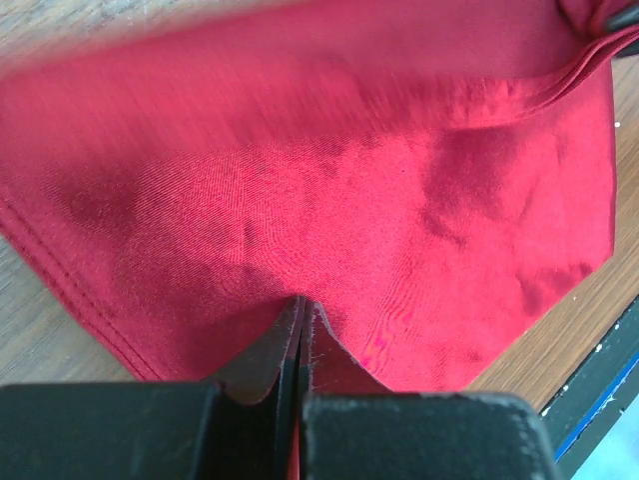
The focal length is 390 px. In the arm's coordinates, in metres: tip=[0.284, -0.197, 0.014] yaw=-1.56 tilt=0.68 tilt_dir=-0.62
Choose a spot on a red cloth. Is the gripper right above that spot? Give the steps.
Red cloth: at (395, 162)
Where the gripper would land: (304, 307)
Gap right in the image ≈ 0.041 m
Gap up in the image ≈ 0.053 m
Image right, in the arm's axes = (cos(yaw), sin(yaw)) = (cos(-1.56), sin(-1.56)) = (0.011, -1.000)
Image up, in the arm's axes = (-sin(yaw), cos(yaw)) = (1.000, 0.011)
Move = gap right × image right + gap up × image up = 0.041 × (0.011, -1.000) + 0.053 × (1.000, 0.011) = (0.053, -0.040) m
Target = tip + move = (0.284, -0.197) + (0.053, -0.040) = (0.337, -0.237) m
Length of the move = √(0.053² + (-0.040)²) = 0.066 m
Lined up (within 0.02 m)? 0.066 ≥ 0.02, so no
